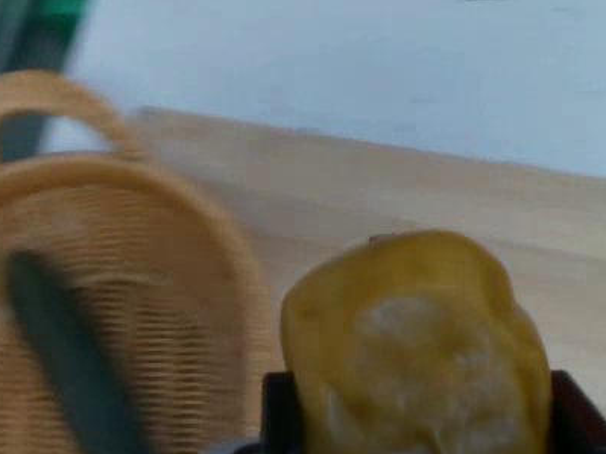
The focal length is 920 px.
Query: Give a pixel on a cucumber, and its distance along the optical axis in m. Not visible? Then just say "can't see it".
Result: column 70, row 369, 0.46 meters
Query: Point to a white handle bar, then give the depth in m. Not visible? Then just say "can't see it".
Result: can't see it
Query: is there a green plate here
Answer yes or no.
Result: no
